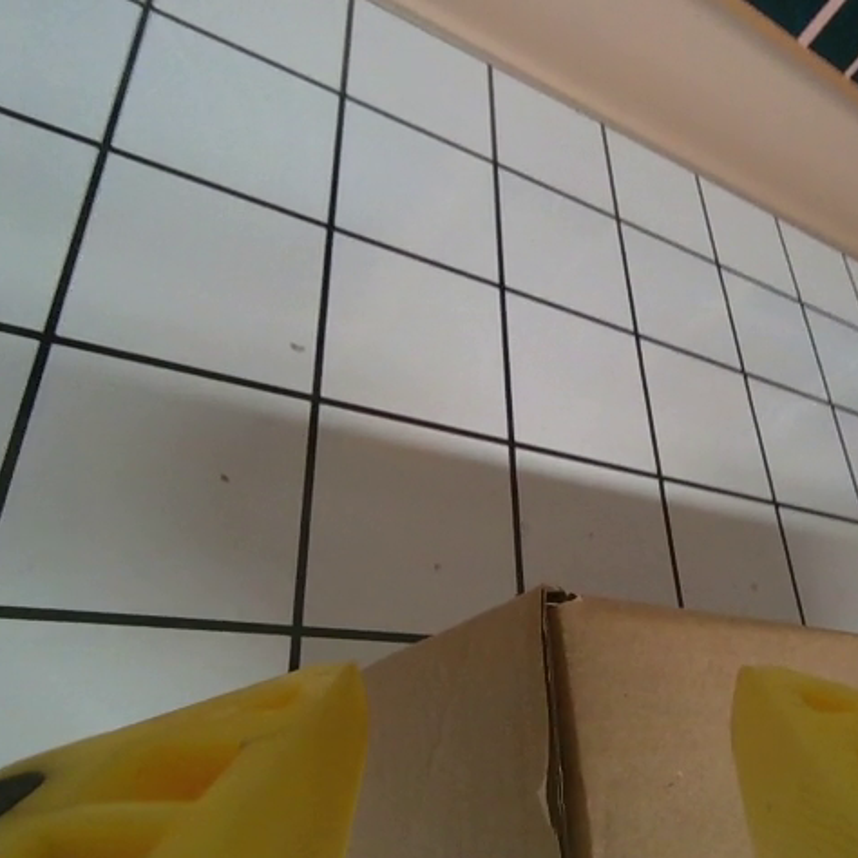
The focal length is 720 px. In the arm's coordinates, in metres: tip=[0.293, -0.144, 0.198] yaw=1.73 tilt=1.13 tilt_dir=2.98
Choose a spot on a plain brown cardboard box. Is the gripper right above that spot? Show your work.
Plain brown cardboard box: pixel (560, 723)
Going straight down, the gripper lands at: (211, 808)
Offset right in the picture ≈ 0.028 m
Offset up in the picture ≈ 0.007 m
Picture right, in the arm's axes = (cos(yaw), sin(yaw)) = (cos(1.73), sin(1.73)) = (-0.159, 0.987)
Picture up, in the arm's axes = (-sin(yaw), cos(yaw)) = (-0.987, -0.159)
Move = offset right × picture right + offset up × picture up = 0.028 × (-0.159, 0.987) + 0.007 × (-0.987, -0.159) = (-0.011, 0.027) m
New position = tip + move = (0.293, -0.144) + (-0.011, 0.027) = (0.282, -0.117) m
Length of the move = √((-0.011)² + 0.027²) = 0.029 m
Lined up (within 0.02 m)? 0.029 ≥ 0.02, so no
